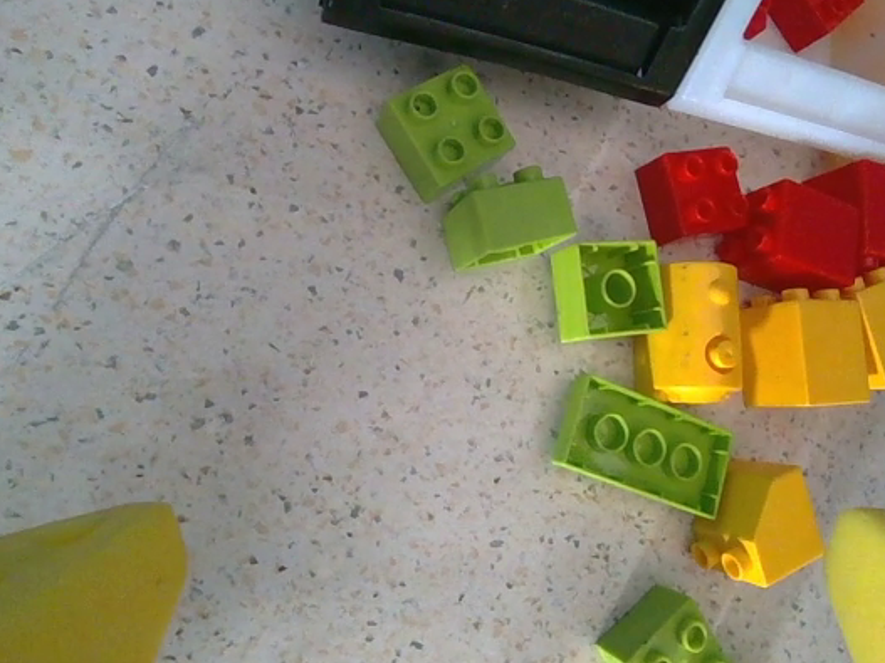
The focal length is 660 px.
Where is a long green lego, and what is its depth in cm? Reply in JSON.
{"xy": [499, 224], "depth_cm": 19.5}
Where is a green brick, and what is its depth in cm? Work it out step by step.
Position in the image: (444, 128)
Endpoints: (396, 159), (491, 99)
Span in the image = √((491 − 396)² + (159 − 99)²) = 112 px
Physical span ≈ 3.6 cm
Depth = focal length × physical span / span in the image = 660 × 3.6 / 112 = 21.2 cm
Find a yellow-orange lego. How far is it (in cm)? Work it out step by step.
Position in the image: (764, 536)
Endpoints: (753, 584), (766, 463)
Span in the image = √((766 − 753)² + (584 − 463)²) = 122 px
Physical span ≈ 4.0 cm
Depth = focal length × physical span / span in the image = 660 × 4.0 / 122 = 21.6 cm
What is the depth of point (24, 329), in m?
0.173
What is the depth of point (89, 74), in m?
0.187
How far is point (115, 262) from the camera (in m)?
0.183
